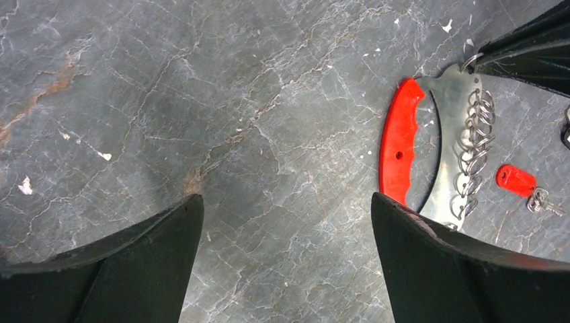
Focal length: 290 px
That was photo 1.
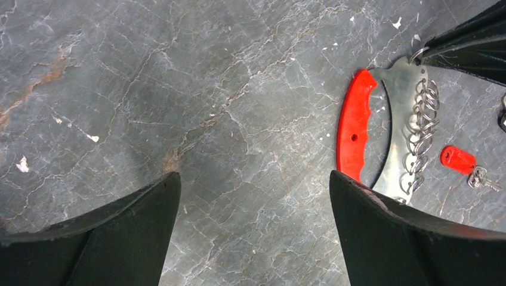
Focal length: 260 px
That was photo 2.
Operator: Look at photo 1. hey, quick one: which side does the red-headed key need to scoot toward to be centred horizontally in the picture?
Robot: Left.
